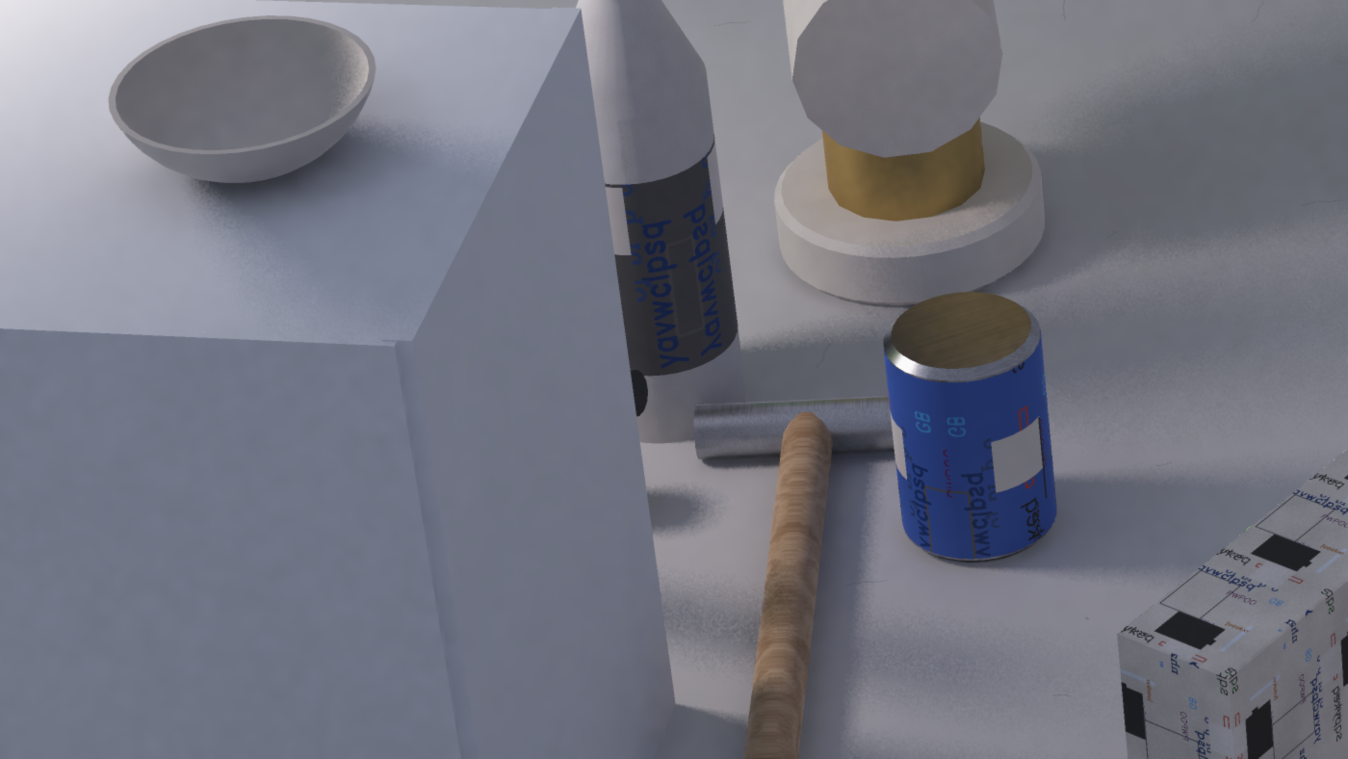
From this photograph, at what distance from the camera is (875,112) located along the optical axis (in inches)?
117.36

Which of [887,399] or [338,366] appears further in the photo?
[887,399]

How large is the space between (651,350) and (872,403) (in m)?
0.111

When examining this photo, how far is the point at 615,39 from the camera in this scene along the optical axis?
284.5 centimetres

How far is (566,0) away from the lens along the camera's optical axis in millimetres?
3336

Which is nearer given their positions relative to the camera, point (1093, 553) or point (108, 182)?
point (108, 182)

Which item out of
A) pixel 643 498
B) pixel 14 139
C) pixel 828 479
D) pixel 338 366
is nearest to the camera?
pixel 338 366

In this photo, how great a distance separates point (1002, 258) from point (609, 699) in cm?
46.9

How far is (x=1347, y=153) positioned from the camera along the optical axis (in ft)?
10.202

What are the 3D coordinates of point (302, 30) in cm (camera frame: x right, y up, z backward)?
(-15.6, 14.7, -252.2)

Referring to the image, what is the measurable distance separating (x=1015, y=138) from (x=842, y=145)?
0.460ft

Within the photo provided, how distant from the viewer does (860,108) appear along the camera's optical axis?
2.979 metres

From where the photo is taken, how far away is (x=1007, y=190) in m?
3.049

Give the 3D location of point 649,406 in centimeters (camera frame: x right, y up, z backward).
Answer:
(-1.2, -1.3, -294.2)

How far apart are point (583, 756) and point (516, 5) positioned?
0.807 meters

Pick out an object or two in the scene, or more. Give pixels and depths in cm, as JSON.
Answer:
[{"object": "can", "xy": [971, 427], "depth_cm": 279.1}]

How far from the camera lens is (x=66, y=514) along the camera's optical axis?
8.034 ft

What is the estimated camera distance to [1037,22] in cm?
325.8
